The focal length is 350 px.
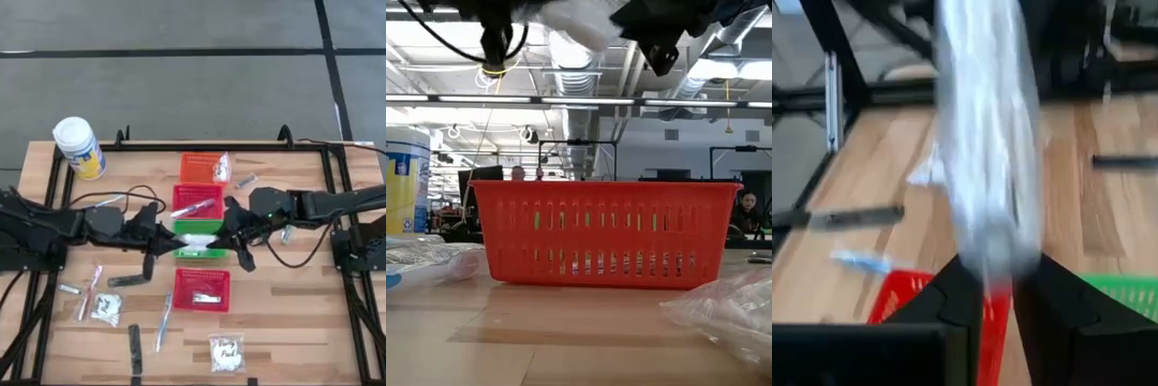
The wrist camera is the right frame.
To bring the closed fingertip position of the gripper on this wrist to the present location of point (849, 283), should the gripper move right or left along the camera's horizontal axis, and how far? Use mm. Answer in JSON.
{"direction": "left", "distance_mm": 137}

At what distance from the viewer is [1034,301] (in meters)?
0.079

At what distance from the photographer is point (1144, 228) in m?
0.363

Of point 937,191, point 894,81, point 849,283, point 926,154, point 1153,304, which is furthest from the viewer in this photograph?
point 894,81

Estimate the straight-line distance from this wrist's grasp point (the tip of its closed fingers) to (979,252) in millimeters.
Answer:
27

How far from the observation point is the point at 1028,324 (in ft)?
0.279

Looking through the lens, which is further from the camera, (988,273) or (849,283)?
(849,283)

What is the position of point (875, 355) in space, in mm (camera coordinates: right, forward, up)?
(-9, 35, -16)

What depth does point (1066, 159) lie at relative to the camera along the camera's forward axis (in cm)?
45.5

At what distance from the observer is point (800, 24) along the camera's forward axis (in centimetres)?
361.8

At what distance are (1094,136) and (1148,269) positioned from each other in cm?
20.7

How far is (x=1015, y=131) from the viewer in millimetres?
86

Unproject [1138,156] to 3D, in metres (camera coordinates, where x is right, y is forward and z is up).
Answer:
(0.217, 0.435, 0.046)

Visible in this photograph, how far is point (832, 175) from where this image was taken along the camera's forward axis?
51.8 cm

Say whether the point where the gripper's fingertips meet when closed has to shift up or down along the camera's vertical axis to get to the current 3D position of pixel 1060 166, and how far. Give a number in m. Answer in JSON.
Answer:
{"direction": "up", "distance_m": 0.053}

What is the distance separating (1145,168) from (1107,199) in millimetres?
70

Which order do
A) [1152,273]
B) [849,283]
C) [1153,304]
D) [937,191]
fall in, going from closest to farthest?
[1153,304], [1152,273], [849,283], [937,191]

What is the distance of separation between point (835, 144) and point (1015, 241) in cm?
53.1

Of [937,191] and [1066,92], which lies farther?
[1066,92]

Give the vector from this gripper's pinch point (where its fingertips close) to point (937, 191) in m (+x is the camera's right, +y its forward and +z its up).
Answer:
(-0.046, 0.346, 0.021)

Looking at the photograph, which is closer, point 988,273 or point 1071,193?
point 988,273

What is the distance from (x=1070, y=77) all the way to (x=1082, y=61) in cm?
2.7

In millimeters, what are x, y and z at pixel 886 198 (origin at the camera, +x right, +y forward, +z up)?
(-105, 463, -8)

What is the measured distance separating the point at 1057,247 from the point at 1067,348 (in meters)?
0.317

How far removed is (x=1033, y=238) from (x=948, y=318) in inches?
1.26

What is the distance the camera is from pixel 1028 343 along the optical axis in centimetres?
8.6

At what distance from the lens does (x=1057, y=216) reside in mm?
395
